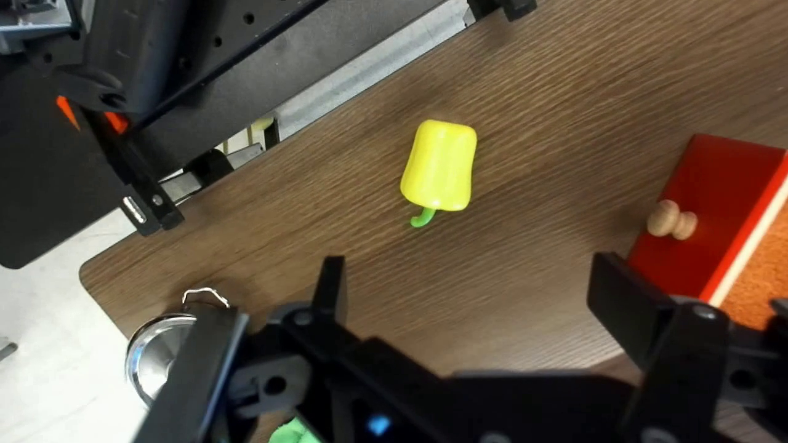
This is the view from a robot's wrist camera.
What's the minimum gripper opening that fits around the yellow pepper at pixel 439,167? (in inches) 1.8 inches
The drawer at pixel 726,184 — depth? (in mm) 263 millimeters
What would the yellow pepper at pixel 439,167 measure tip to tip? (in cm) 7.3 centimeters
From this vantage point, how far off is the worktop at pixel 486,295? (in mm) 361 millimeters
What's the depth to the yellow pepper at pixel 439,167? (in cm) 30.2 centimeters
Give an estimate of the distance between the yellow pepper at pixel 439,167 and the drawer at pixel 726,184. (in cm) 16.8 centimeters
